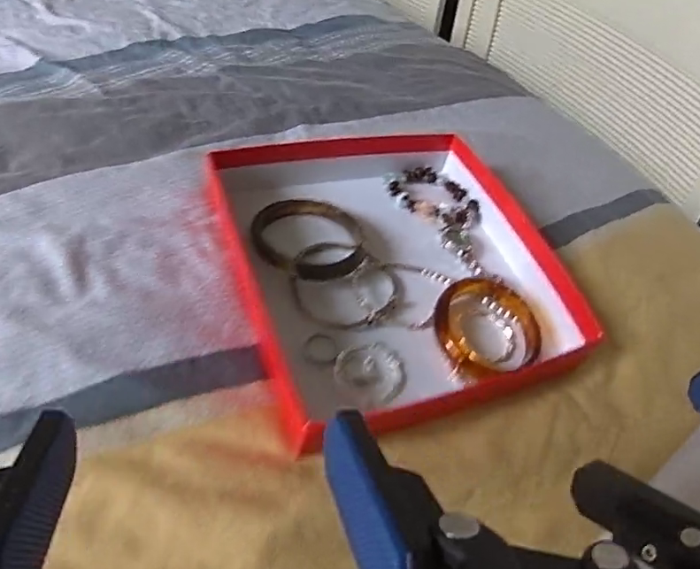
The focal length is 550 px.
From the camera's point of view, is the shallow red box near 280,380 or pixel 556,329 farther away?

pixel 556,329

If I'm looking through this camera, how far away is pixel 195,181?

approximately 379 mm

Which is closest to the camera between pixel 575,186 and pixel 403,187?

pixel 403,187

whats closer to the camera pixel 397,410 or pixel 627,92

pixel 397,410

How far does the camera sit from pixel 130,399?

approximately 256 mm

